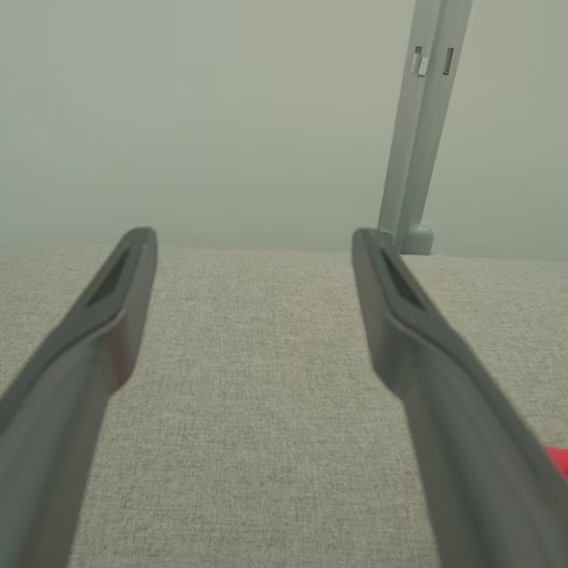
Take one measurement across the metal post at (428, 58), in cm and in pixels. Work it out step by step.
Actual size ≈ 7.0 cm
Endpoints: (406, 55), (457, 64)
Apparent size = √((457 − 406)² + (64 − 55)²) = 52 px
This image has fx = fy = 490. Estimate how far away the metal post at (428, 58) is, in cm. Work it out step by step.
Distance = focal length × actual size / apparent size = 490 × 7.0 / 52 = 66.0 cm
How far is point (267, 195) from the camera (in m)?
0.704
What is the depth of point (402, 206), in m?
0.722
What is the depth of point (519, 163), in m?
0.693
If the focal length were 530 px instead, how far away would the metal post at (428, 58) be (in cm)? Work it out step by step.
Distance = focal length × actual size / apparent size = 530 × 7.0 / 52 = 71.3 cm
